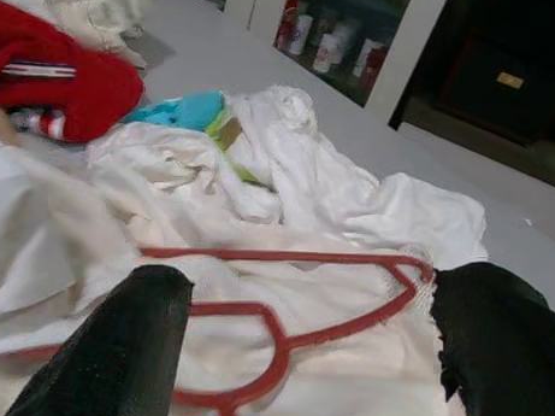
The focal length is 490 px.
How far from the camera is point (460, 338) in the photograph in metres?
0.093

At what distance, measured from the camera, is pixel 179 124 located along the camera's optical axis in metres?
0.419

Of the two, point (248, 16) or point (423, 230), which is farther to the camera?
point (248, 16)

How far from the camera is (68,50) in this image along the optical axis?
15.51 inches

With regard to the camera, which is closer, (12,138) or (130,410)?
(130,410)

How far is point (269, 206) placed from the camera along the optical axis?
0.342 metres

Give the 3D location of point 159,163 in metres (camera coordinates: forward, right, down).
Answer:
(0.346, -0.084, -0.031)

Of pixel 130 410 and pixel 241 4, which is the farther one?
pixel 241 4

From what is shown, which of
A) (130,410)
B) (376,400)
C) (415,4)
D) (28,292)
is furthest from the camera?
(415,4)

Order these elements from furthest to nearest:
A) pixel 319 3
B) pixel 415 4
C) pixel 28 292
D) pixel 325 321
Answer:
1. pixel 319 3
2. pixel 415 4
3. pixel 325 321
4. pixel 28 292

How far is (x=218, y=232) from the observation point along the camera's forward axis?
313 millimetres

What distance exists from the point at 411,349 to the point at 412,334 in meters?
0.014

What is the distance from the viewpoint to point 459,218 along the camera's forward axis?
446 millimetres

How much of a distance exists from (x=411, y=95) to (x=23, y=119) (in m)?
0.987

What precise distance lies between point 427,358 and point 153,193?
0.197m

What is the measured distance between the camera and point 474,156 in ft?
3.803

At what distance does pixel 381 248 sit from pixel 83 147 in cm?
24.3

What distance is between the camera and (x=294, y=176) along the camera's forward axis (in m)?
0.370

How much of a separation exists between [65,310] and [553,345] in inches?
7.51

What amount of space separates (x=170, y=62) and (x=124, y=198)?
34.3 cm

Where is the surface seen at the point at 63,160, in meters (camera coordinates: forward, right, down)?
(0.344, -0.151, -0.033)

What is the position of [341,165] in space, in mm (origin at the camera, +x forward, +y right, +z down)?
(406, 53, -35)

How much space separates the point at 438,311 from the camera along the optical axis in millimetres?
106
